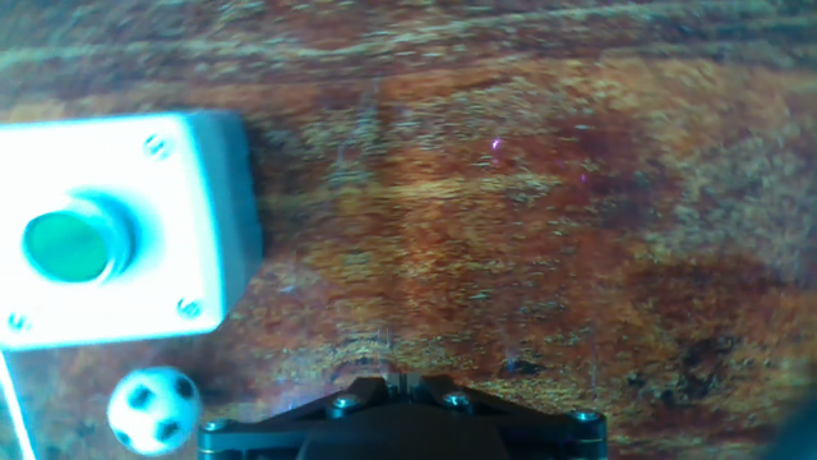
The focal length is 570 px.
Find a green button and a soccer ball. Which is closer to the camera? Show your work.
Green button: at (64, 243), depth ~ 16.6 cm
Soccer ball: at (155, 406), depth ~ 23.5 cm
Comparison: 16.6 < 23.5
Closer to the camera: green button
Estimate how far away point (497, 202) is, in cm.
25.8
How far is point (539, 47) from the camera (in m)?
0.244
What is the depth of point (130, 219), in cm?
17.5
